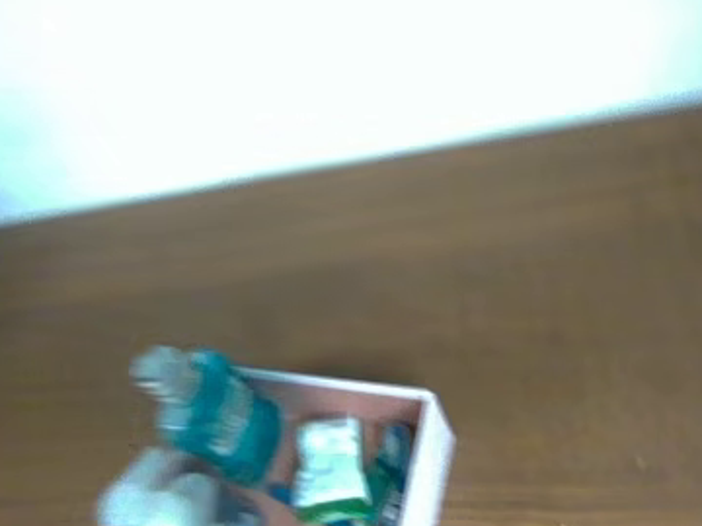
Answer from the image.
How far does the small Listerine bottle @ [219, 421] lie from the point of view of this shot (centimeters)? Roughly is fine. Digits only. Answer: 48
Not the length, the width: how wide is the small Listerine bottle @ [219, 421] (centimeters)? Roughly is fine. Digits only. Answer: 7
